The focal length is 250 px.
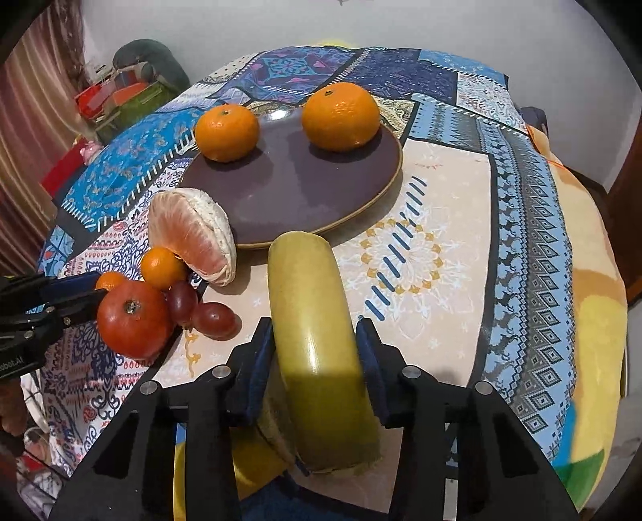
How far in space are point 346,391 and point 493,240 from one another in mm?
143

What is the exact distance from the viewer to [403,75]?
0.300 metres

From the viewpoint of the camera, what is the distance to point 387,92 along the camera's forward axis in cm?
28.5

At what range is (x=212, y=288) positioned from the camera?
0.481 ft

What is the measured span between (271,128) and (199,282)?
0.590ft

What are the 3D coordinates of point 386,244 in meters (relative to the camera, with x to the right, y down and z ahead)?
(0.045, -0.013, 0.150)

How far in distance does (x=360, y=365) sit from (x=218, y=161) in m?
0.211

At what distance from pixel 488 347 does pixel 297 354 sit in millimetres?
104

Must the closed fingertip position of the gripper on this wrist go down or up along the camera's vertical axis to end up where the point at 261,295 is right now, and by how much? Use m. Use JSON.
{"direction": "up", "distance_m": 0.020}

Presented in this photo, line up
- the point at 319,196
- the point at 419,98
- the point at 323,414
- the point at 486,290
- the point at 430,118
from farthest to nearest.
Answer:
the point at 419,98 → the point at 430,118 → the point at 319,196 → the point at 486,290 → the point at 323,414

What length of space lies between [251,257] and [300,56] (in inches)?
19.10

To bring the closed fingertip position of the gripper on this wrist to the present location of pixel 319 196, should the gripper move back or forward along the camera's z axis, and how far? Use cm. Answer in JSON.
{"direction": "forward", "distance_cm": 4.4}

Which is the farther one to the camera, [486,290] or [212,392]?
[486,290]

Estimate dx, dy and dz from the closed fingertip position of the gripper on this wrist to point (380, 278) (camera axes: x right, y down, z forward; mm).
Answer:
(37, -29, 9)

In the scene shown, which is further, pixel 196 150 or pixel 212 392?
pixel 196 150

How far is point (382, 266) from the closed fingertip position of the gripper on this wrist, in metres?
0.055

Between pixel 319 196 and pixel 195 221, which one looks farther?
pixel 319 196

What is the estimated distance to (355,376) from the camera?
90 mm

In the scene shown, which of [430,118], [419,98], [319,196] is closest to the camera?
[319,196]

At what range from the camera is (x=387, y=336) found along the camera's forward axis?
0.395 ft

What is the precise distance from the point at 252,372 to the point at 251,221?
0.116 m

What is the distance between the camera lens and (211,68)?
3.293ft

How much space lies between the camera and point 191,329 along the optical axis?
13.2cm

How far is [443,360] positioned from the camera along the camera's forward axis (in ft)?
0.358

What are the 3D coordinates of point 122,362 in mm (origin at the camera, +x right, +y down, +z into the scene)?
(-128, 65, 120)

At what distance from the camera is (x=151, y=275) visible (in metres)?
0.132

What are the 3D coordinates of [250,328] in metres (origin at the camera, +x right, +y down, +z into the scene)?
(-0.034, 0.034, 0.129)
